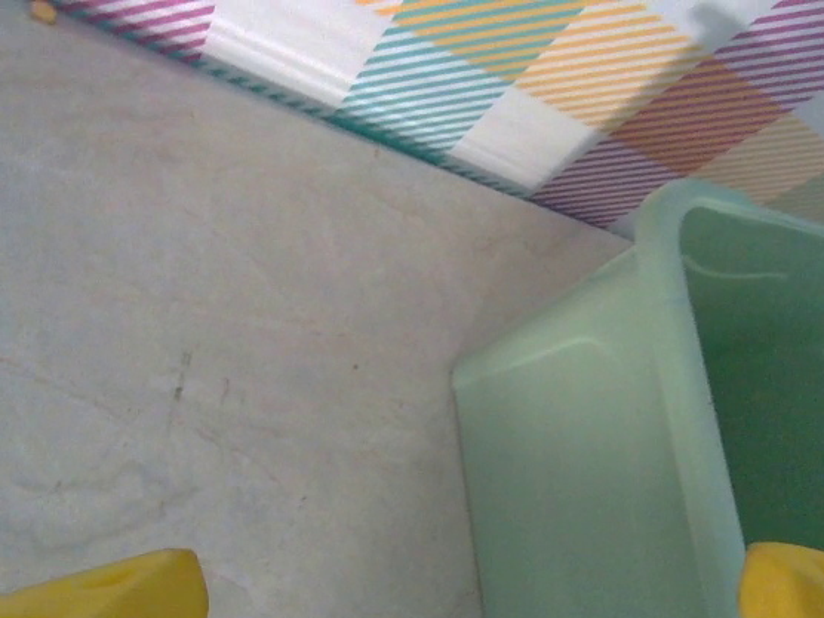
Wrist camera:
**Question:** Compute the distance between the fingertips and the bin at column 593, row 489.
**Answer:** 18.6 cm

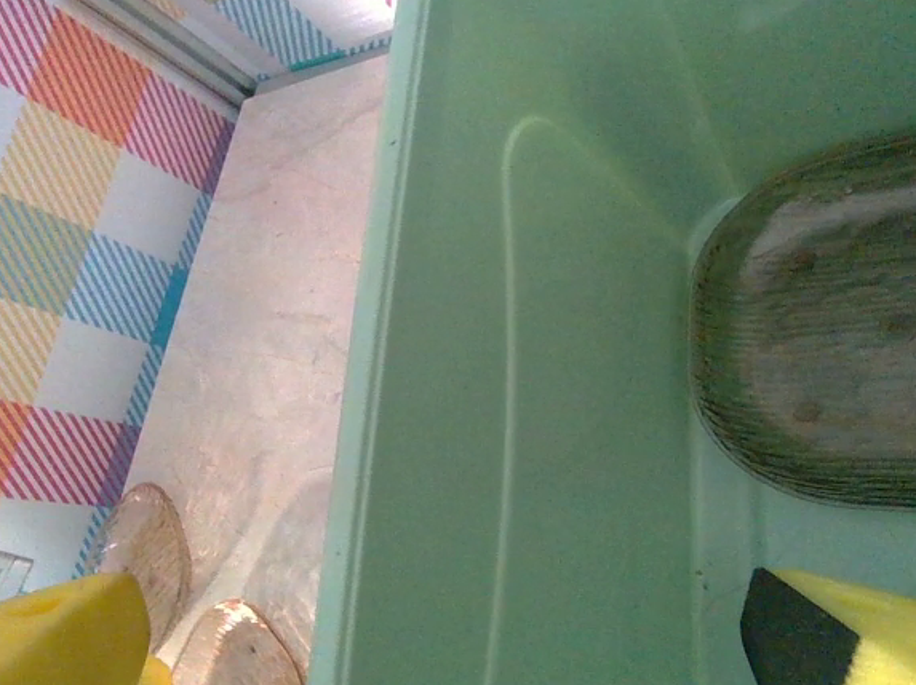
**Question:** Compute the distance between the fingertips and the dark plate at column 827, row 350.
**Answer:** 22.7 cm

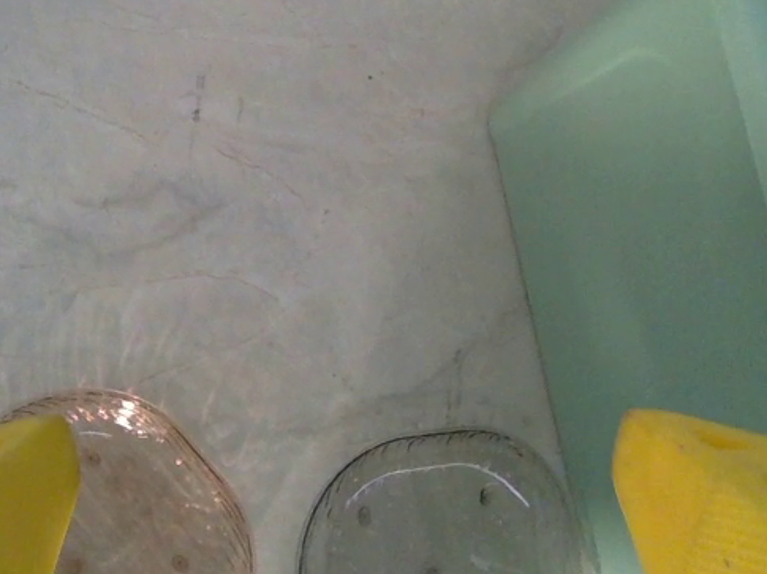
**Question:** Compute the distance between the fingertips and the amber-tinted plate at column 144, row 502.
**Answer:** 23.1 cm

